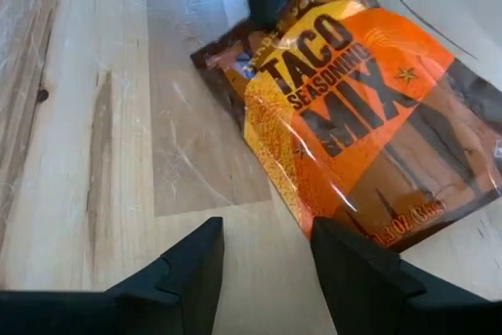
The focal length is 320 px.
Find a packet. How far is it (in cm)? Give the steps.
Pixel: (391, 142)
Endpoints: (270, 176), (452, 56)
Size in the image = √((452 - 270)² + (176 - 56)²) = 218 px
True size ≈ 7.2 cm
Depth = focal length × true size / size in the image = 320 × 7.2 / 218 = 10.6 cm
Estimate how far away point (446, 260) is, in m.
0.111
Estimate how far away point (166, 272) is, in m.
0.066
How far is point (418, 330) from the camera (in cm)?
5.1
